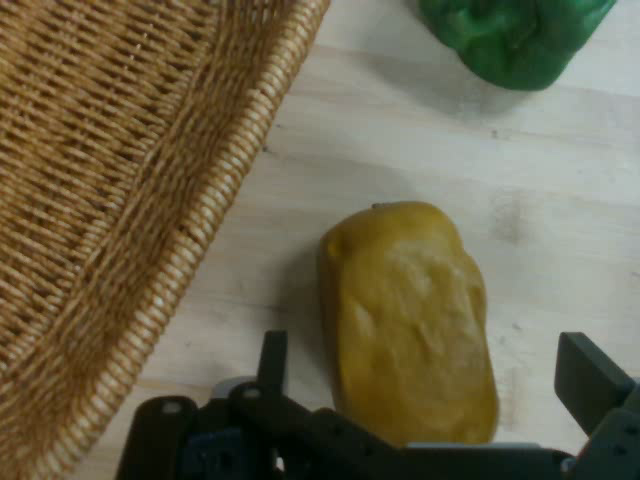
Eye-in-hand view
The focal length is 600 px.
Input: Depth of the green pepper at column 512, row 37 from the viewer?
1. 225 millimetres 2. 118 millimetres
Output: 1
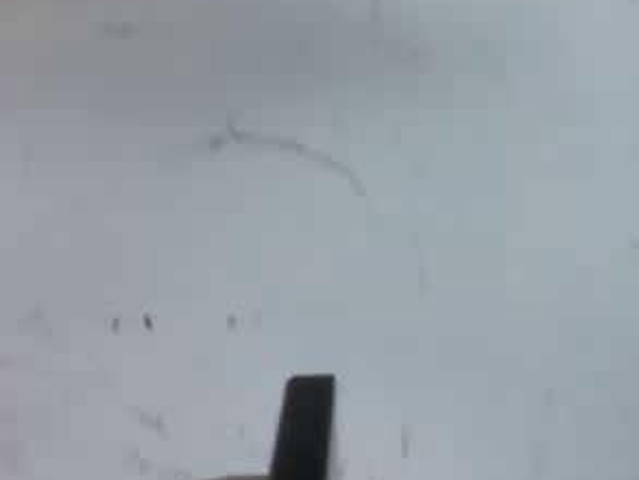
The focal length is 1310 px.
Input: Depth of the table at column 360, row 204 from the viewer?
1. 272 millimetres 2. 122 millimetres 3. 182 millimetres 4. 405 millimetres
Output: 4
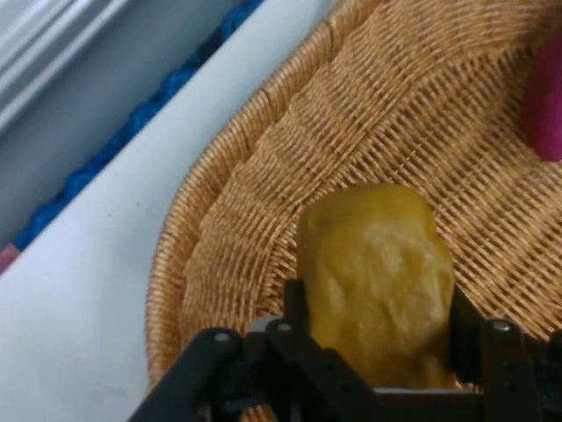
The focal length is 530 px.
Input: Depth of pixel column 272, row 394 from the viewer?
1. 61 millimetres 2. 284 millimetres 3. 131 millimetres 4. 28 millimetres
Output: 3
